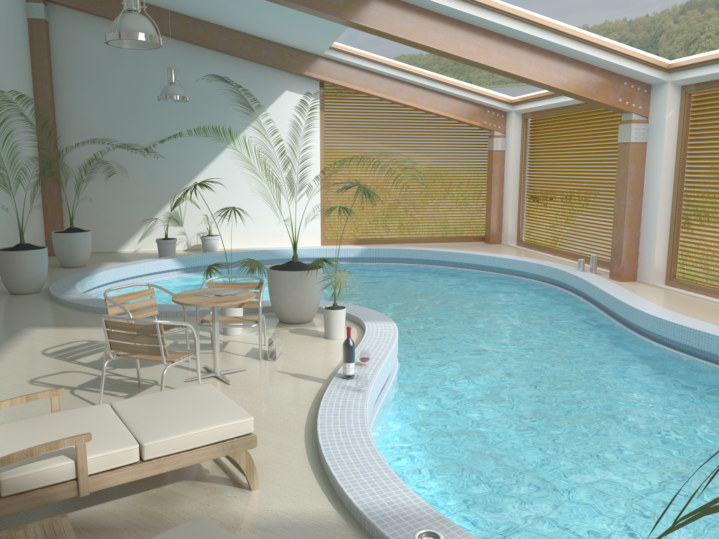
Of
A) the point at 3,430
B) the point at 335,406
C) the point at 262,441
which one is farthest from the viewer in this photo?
the point at 335,406

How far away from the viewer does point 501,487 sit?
4.08 metres

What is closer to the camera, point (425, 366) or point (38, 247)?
point (425, 366)

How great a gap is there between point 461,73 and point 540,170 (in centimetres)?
723

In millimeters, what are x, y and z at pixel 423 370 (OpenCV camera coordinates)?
(654, 1044, 6406)

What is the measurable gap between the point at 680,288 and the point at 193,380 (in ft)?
24.6

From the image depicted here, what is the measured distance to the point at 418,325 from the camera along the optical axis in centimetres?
825

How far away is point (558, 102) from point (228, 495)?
10.9 metres

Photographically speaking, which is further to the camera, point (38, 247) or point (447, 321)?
point (38, 247)

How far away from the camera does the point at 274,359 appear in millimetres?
5901

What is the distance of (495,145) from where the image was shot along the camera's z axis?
14.4 metres

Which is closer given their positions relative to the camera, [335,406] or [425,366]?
[335,406]

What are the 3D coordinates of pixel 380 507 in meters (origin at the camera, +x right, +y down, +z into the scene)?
(0.11, 1.23, 3.21)

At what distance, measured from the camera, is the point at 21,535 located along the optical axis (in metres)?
2.66

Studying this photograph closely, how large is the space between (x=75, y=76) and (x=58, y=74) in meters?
0.31

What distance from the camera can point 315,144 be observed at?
13822 mm

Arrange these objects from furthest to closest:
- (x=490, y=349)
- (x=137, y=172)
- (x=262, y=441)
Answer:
1. (x=137, y=172)
2. (x=490, y=349)
3. (x=262, y=441)

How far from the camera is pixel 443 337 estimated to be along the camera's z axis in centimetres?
764

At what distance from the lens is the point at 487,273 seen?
1228 centimetres

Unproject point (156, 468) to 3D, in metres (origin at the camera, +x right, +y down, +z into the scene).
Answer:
(-1.04, 1.02, 3.19)

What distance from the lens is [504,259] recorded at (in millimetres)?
12067

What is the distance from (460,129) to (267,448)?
12211mm

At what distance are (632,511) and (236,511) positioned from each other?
2.37 metres
